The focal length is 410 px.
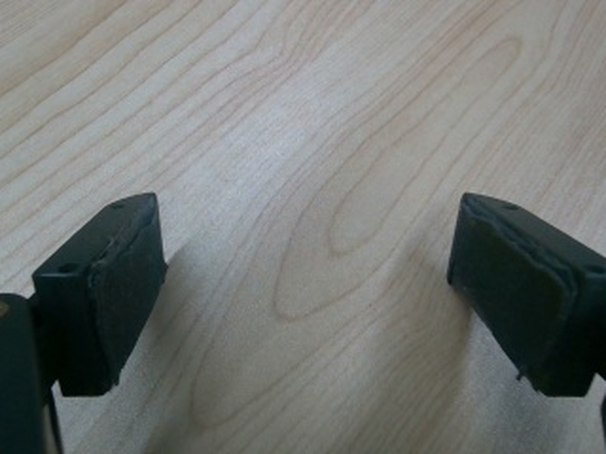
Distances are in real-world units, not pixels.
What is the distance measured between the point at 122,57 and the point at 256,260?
0.279ft

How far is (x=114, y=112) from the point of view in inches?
4.84

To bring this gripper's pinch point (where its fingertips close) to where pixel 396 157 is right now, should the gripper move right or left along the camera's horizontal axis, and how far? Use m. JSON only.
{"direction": "right", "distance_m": 0.025}

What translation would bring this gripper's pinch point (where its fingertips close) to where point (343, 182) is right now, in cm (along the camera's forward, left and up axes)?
(0.6, -0.9, 1.5)

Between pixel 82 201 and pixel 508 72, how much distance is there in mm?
140

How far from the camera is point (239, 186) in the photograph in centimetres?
11.5

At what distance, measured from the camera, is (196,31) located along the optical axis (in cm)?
14.0

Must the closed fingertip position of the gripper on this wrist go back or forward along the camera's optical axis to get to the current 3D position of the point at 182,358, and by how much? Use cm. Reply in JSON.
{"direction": "back", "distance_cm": 1.8}

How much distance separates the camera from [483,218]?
3.30 inches

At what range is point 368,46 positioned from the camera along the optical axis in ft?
0.464

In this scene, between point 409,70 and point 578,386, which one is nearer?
point 578,386

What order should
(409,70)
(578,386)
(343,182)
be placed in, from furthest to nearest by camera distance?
1. (409,70)
2. (343,182)
3. (578,386)

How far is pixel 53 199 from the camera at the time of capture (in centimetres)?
10.8

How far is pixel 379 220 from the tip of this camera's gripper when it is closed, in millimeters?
19

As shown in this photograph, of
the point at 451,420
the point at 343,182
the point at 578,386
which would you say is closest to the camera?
the point at 578,386

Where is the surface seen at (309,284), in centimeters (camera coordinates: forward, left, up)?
(10.4, -0.1, -1.5)

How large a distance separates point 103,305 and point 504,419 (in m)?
0.087

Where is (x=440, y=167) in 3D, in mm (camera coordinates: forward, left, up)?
(122, -40, 17)

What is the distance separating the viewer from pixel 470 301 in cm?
9.7

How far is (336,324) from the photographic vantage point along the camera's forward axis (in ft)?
0.328

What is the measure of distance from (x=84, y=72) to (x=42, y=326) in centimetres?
9.9

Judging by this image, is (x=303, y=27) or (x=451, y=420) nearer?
(x=451, y=420)

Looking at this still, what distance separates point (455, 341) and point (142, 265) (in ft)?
0.242

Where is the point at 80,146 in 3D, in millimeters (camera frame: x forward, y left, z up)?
(117, 66, 24)

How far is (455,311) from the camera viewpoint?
0.104 meters

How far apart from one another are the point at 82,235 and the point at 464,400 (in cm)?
8.8

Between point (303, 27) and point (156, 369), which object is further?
point (303, 27)
